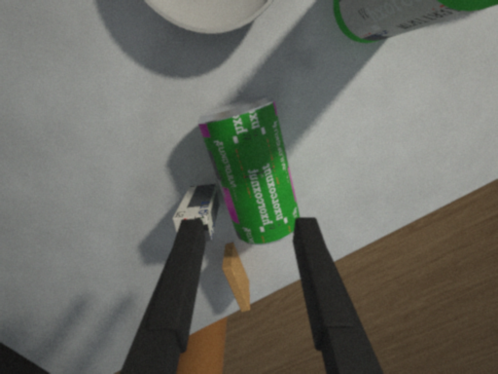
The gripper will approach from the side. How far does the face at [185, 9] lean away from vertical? approximately 52 deg
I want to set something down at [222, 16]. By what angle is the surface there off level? approximately 37 deg
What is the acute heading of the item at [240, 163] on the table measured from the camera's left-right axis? approximately 75 deg
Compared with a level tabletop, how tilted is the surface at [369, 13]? approximately 90 deg
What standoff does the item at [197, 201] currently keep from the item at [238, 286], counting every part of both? approximately 5 centimetres
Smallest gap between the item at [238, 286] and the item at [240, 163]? approximately 3 centimetres
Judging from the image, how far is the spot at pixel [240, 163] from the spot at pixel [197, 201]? approximately 7 centimetres
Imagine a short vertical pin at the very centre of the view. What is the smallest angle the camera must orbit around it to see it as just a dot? approximately 23 deg
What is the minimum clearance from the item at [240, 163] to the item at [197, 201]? approximately 1 centimetre
